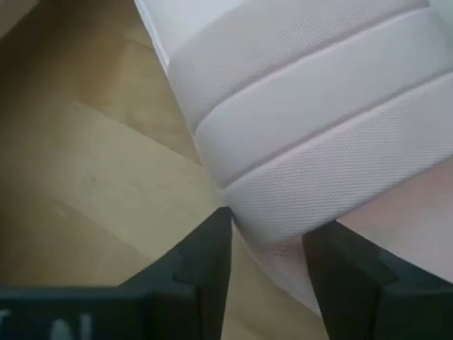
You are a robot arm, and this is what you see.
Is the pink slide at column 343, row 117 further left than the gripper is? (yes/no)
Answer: no
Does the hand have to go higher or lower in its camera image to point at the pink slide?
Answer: up
